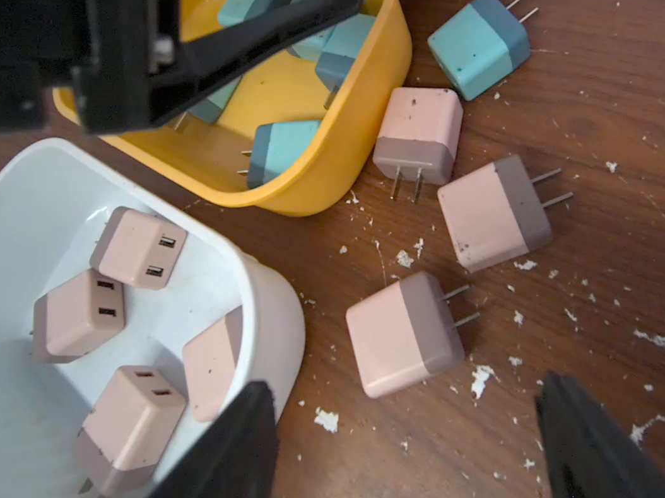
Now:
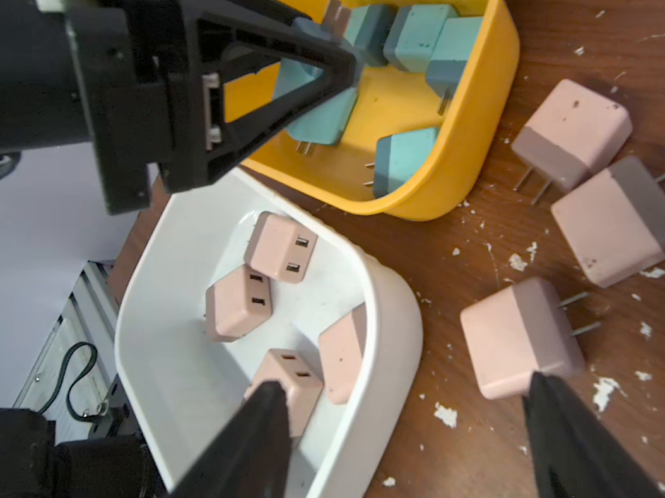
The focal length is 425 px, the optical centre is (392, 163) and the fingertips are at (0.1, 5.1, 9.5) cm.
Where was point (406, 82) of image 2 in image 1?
[296, 69]
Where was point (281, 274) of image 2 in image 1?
[138, 279]
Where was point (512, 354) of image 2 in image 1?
[398, 350]
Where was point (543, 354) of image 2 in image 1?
[427, 347]
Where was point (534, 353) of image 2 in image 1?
[418, 347]
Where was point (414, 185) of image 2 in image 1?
[292, 175]
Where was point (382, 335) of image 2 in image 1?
[259, 340]
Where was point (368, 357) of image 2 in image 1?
[242, 366]
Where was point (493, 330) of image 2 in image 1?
[380, 327]
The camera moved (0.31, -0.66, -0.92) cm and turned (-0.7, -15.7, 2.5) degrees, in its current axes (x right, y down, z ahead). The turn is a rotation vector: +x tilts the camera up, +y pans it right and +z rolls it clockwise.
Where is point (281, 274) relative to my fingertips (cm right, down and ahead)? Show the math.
In image 1: (138, 279)
Lens distortion: small
With the camera's turn undone = (138, 279) rotated by (0.7, 15.7, -2.5) degrees = (282, 268)
Shift in y = 268 − 274 = -6 px, too small to triangulate
Depth by eye ≈ 31.0 cm
Right of the camera ≈ -8.2 cm
Down from the camera ≈ 7.6 cm
Offset = (right, down, depth) − fingertips = (-8.2, 7.6, 31.0) − (0.1, 5.1, 9.5) = (-8.3, 2.5, 21.5) cm
If I closed now, would that point be between the fingertips? no
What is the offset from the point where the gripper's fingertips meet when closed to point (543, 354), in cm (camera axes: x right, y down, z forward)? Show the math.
In image 1: (427, 347)
Lens distortion: small
With the camera's turn undone = (427, 347) rotated by (0.7, 15.7, -2.5) degrees = (558, 348)
Shift in x = 558 − 543 = 15 px
Pixels from centre = 558 − 392 = 166 px
Depth = (focal length × move right − pixels from centre × move ahead) / shift = (425 × 0.31 − 166 × (-0.92)) / 15 = (131.75 − (-152.72)) / 15 = 284.47 / 15 = 19.0 cm
Right of the camera ≈ 6.7 cm
Down from the camera ≈ 8.0 cm
Offset = (right, down, depth) − fingertips = (6.7, 8.0, 19.0) − (0.1, 5.1, 9.5) = (6.6, 2.9, 9.5) cm
If I closed now, would that point be between the fingertips? no
